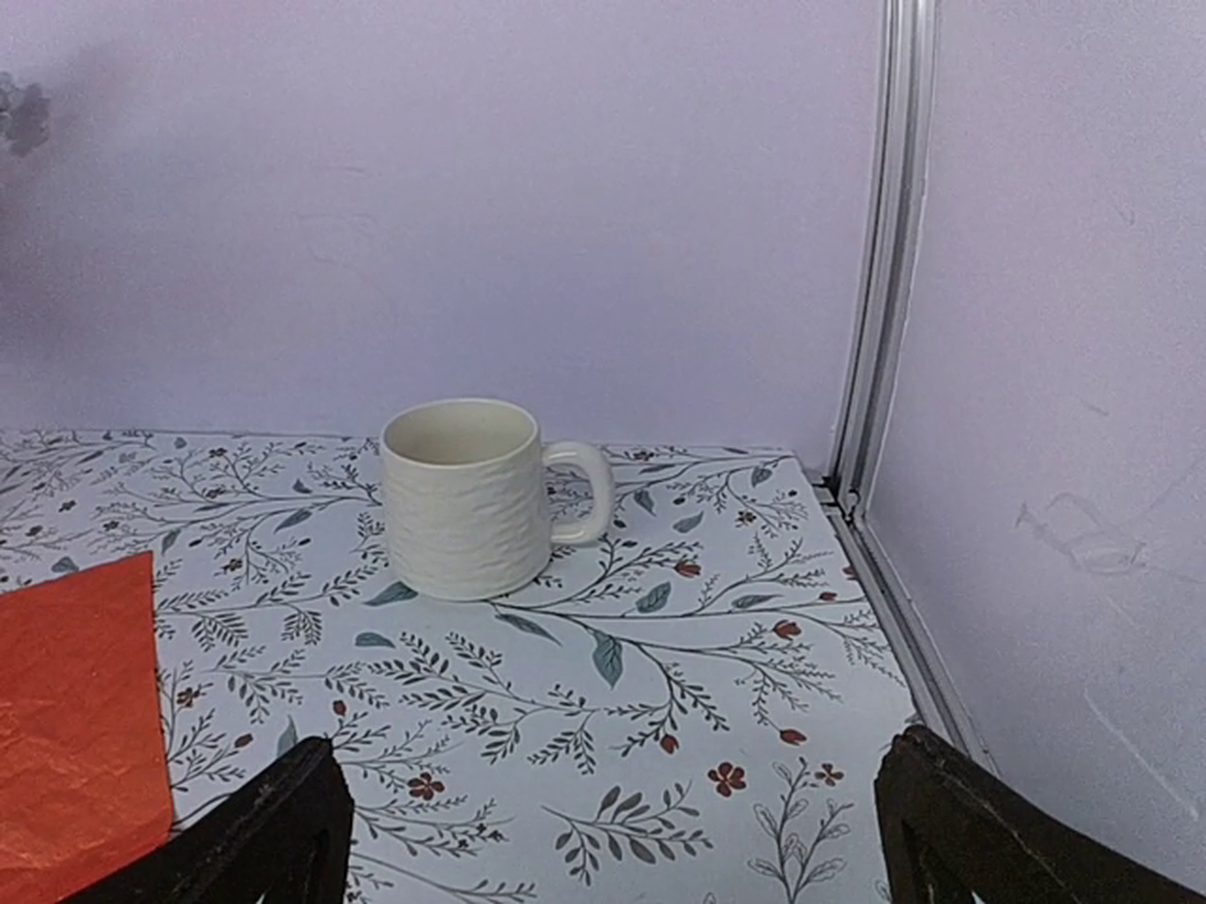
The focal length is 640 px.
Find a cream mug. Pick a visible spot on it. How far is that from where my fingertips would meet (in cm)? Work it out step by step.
Where the fingertips would meet: pixel (614, 776), depth ≈ 9.3 cm
Cream mug: pixel (466, 500), depth ≈ 31.6 cm
Forward = object depth − fingertip depth = 31.6 − 9.3 = 22.3 cm
Right of the fingertips ≈ -7.1 cm
Down from the fingertips ≈ -2.7 cm
Total distance = √(forward² + right² + down²) = √(22.3² + (-7.1)² + (-2.7)²) = 23.6 cm
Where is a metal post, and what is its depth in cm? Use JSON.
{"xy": [886, 245], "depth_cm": 42.7}
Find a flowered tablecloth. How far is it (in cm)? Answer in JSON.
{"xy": [641, 726], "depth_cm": 27.2}
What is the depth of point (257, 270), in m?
0.461
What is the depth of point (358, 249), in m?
0.455
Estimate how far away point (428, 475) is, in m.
0.310
